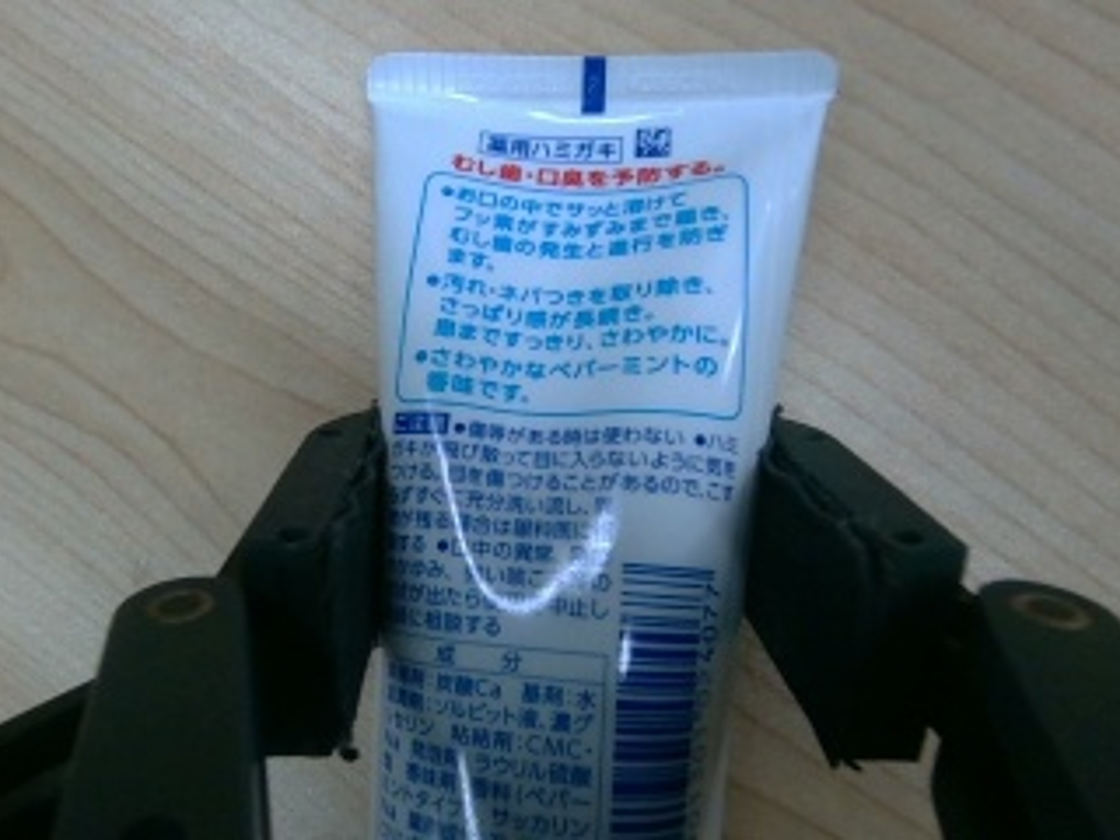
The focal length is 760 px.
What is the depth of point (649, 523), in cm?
7.8
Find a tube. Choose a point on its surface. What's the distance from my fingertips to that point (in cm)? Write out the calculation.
Where the fingertips would meet: pixel (555, 478), depth ~ 11.2 cm
Tube: pixel (596, 180), depth ~ 8.5 cm
Ahead = object depth - fingertip depth = 8.5 - 11.2 = -2.7 cm
Right of the fingertips ~ 0.2 cm
Down from the fingertips ~ -3.5 cm
Total distance = sqrt(ahead**2 + right**2 + down**2) = sqrt((-2.7)**2 + 0.2**2 + (-3.5)**2) = 4.4 cm
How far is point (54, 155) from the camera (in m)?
0.115
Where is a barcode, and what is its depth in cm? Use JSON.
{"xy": [663, 589], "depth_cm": 7.8}
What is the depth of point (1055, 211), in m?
0.110
